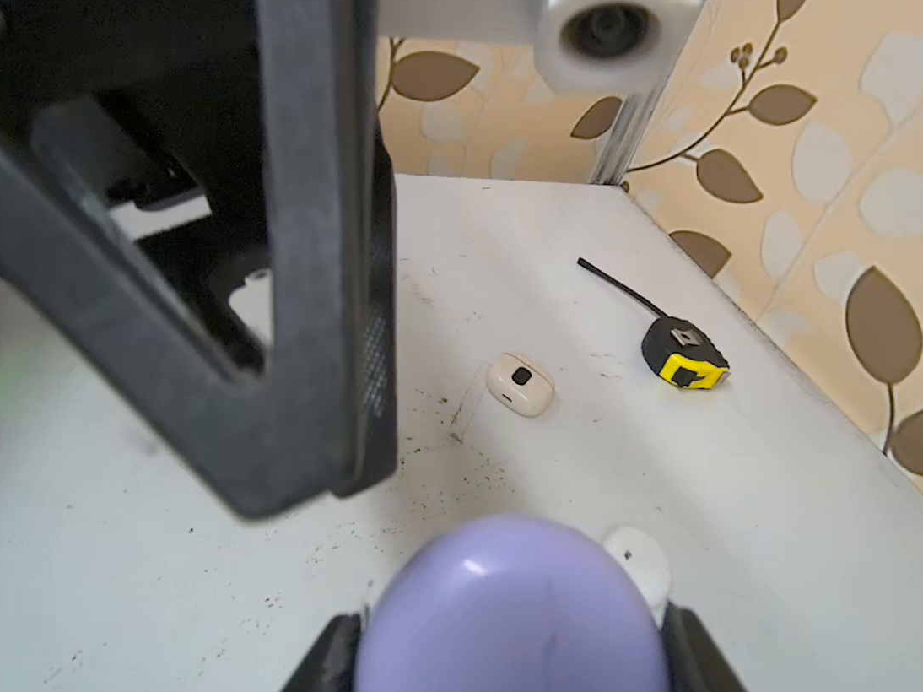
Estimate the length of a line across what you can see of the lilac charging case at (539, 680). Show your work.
Physical span: about 4.7 cm
Edges: (353, 680), (670, 680)
Span in pixels = 670 - 353 = 317 px
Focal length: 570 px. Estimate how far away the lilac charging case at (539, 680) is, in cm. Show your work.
Depth = focal length * physical span / span in pixels = 570 * 4.7 / 317 = 8.5 cm
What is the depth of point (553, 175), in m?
0.87
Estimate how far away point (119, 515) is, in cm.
30.0
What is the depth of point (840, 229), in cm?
63.0
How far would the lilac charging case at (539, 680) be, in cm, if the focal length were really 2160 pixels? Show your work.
Depth = focal length * physical span / span in pixels = 2160 * 4.7 / 317 = 32.0 cm
